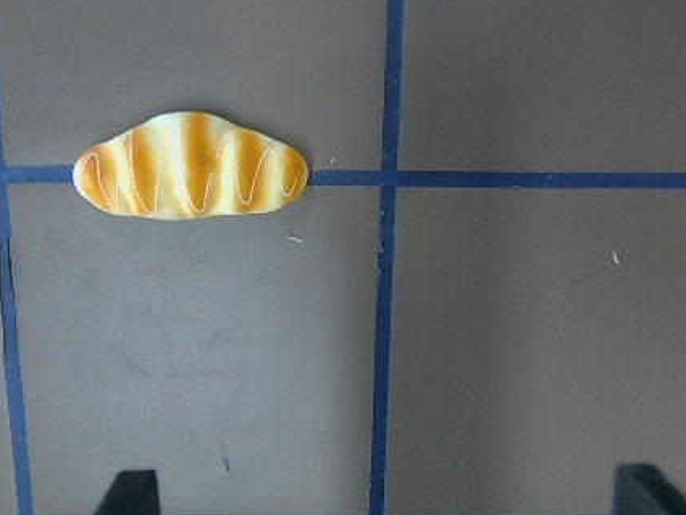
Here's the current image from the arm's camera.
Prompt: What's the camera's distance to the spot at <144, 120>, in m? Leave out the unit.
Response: 0.465

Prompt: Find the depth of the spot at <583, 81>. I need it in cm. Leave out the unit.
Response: 47.1

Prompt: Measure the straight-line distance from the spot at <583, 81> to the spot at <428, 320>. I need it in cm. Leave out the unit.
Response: 17.7

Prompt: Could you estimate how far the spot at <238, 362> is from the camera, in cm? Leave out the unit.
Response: 49.9

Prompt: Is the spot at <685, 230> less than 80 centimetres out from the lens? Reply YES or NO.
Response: YES.

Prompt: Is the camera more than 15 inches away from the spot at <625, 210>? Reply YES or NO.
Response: YES.

